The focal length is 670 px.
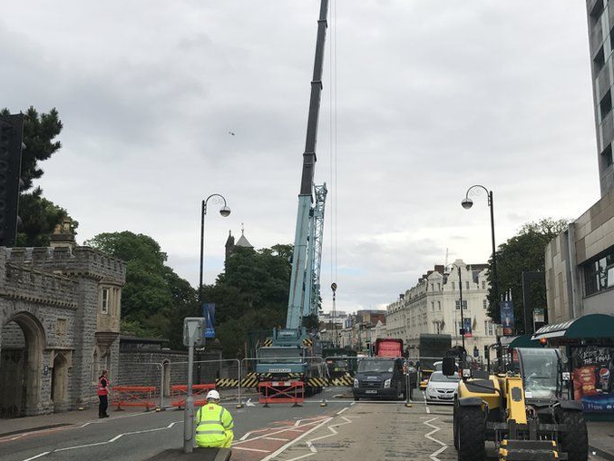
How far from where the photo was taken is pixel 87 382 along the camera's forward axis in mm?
29674

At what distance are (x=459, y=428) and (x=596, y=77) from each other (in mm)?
33501

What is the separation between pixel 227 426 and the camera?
11.8 metres

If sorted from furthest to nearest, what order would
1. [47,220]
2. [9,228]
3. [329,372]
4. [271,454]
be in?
[329,372], [47,220], [271,454], [9,228]

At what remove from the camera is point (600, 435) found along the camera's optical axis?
16.6 meters

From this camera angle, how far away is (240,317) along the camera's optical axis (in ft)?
215

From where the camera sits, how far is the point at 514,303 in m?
60.6

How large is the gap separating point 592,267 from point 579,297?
78.4 inches

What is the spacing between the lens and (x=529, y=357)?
41.9 feet

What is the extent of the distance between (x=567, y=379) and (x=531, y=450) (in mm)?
2752

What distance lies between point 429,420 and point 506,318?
13.7 metres

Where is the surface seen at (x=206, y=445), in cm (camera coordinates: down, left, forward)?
(374, 175, 1177)

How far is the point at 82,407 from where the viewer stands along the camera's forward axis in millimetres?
29032

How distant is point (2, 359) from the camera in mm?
26831

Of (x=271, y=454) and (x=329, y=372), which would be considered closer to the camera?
(x=271, y=454)

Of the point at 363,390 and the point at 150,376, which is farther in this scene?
the point at 150,376

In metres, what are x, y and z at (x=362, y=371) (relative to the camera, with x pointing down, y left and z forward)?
(6.56, -2.58, 31.18)

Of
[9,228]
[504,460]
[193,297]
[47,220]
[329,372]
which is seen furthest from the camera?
[193,297]

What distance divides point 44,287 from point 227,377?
23166mm

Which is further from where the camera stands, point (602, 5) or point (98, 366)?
point (602, 5)

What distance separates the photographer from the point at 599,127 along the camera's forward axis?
38845mm

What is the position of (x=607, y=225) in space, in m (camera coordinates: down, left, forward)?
(-0.21, -12.88, 28.55)

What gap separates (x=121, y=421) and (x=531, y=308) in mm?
44926
